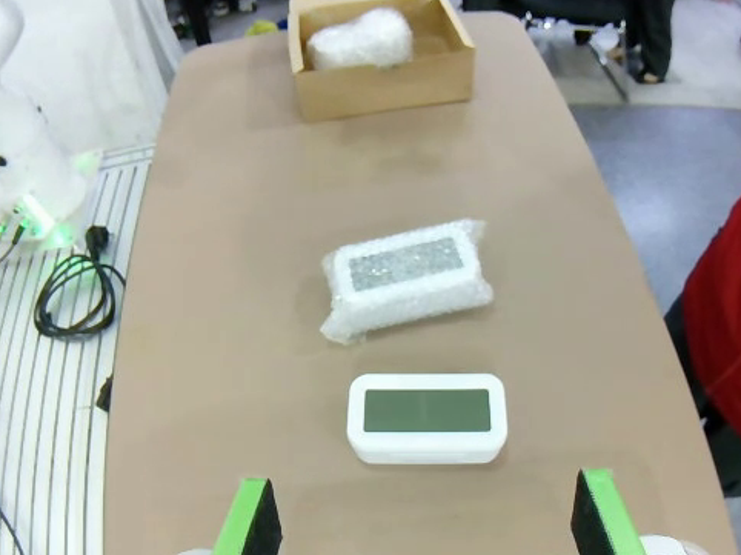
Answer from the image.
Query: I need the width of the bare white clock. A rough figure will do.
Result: 0.08 metres
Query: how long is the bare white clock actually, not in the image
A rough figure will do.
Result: 0.14 metres
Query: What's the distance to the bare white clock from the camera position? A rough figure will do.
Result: 0.47 metres
